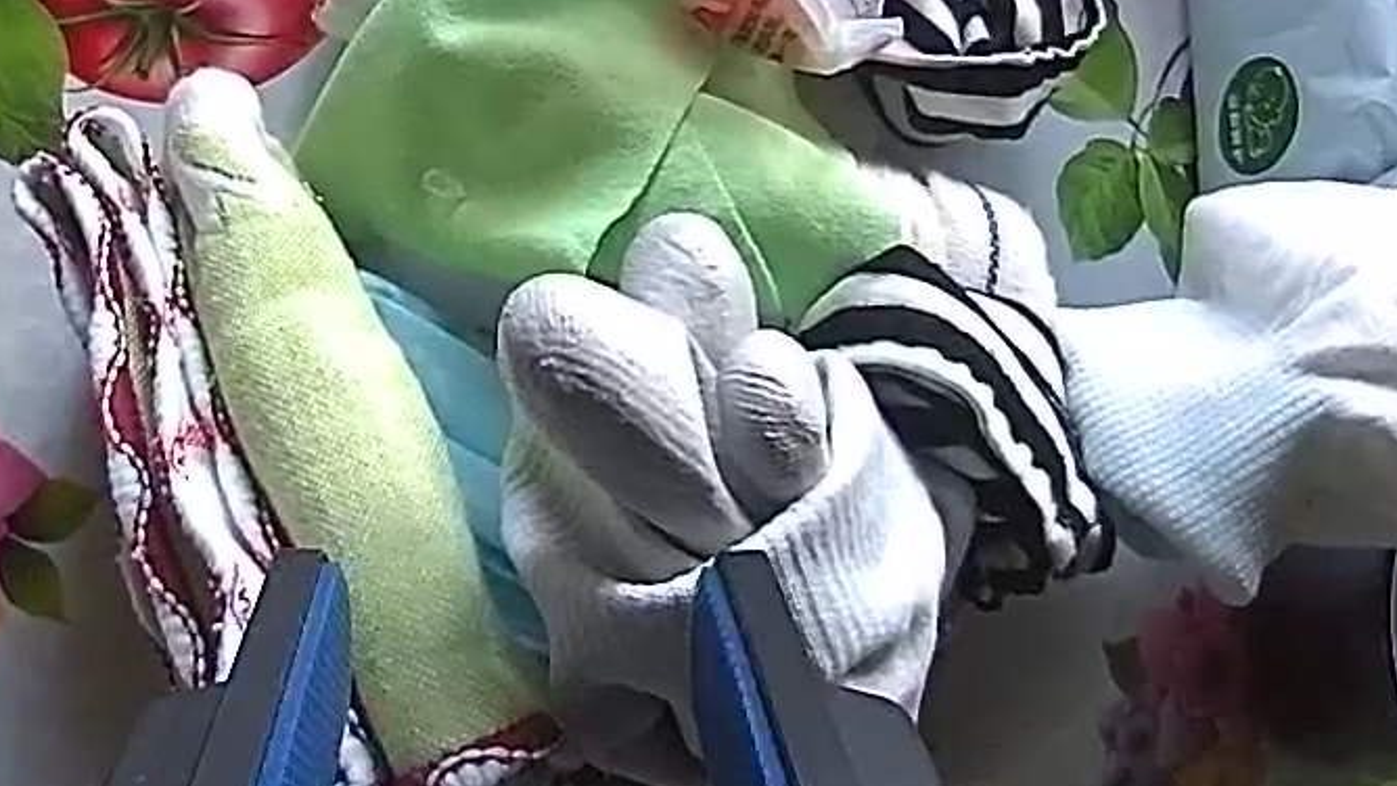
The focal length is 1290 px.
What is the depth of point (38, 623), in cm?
20.5
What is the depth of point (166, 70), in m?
0.235
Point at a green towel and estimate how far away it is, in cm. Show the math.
Position in the image: (521, 101)
Endpoints: (314, 103), (837, 147)
Apparent span = √((837 - 314)² + (147 - 103)²) = 525 px
Physical span ≈ 8.3 cm
Distance = focal length · physical span / apparent span = 1290 · 8.3 / 525 = 20.4 cm
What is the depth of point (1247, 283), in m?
0.184
